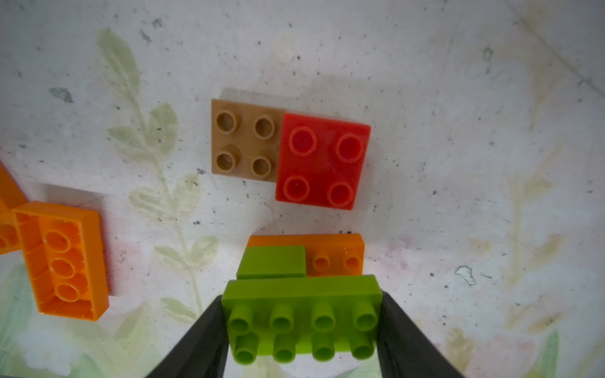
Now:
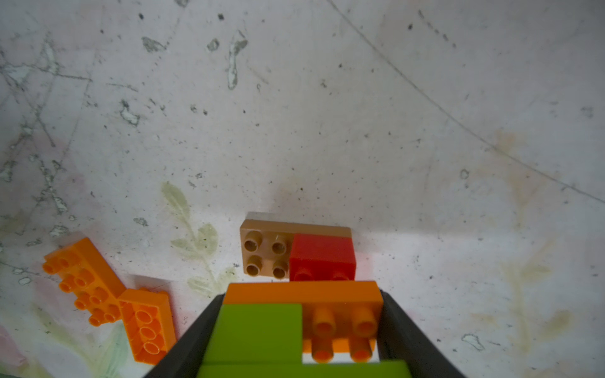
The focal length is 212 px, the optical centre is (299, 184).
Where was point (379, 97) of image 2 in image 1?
out of view
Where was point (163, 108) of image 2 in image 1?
out of view
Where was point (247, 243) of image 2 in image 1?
[220, 118]
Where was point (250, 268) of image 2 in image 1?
[221, 160]
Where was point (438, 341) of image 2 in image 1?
[431, 276]
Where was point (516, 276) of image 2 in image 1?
[519, 192]
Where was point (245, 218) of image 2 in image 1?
[219, 97]
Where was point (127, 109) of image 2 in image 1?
out of view
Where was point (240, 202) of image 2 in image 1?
[214, 72]
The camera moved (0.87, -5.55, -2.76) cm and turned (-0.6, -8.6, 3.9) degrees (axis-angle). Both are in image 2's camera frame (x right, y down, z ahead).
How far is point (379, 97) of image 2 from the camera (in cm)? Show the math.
Same point in image 1: out of view, so can't triangulate
Depth by eye ≈ 9.9 cm
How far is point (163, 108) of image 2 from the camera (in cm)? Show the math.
Same point in image 1: out of view, so can't triangulate
Depth by eye ≈ 11.3 cm
